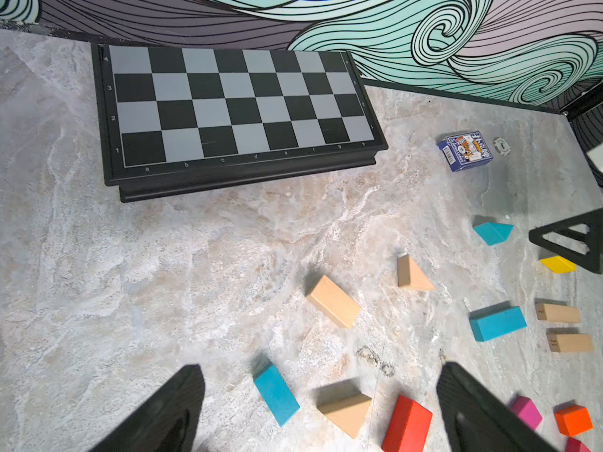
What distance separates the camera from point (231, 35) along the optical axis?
1.324 feet

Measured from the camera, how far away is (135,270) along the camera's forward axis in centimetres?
29.0

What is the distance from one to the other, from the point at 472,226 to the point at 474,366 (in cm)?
20.2

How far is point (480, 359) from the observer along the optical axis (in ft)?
1.104

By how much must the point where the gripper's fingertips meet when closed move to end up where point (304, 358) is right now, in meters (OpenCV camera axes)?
(-0.003, 0.093, 0.200)

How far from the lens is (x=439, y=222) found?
396 mm

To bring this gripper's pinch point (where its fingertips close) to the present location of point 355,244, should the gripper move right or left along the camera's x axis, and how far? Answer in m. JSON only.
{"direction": "right", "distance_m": 0.070}

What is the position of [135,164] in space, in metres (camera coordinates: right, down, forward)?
(-0.178, -0.062, 0.287)

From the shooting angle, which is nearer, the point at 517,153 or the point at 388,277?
the point at 388,277

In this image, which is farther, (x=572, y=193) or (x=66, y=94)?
(x=572, y=193)

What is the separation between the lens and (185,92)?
329mm

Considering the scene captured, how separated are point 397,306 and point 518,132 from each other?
47.7 cm

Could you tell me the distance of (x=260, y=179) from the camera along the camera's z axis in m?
0.352

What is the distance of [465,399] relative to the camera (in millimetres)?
72

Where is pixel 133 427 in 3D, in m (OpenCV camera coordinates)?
(-0.043, 0.049, 0.068)

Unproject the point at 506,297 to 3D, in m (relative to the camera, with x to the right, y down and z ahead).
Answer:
(0.325, 0.106, 0.377)

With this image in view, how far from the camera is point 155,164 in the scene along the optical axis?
0.292m

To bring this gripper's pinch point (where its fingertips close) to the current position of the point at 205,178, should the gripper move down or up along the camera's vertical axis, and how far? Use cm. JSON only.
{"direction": "up", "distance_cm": 10.6}

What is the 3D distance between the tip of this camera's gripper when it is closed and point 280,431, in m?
0.233

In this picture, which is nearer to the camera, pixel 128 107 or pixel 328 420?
pixel 328 420

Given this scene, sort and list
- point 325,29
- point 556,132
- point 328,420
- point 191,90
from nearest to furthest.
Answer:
1. point 328,420
2. point 191,90
3. point 325,29
4. point 556,132

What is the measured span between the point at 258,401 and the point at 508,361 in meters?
0.354

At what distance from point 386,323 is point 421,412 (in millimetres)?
96

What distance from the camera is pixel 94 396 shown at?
0.249 m

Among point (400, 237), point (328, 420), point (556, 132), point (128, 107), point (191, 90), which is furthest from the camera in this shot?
point (556, 132)

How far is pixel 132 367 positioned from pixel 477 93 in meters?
0.756

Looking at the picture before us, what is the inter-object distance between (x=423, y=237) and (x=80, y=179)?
1.482ft
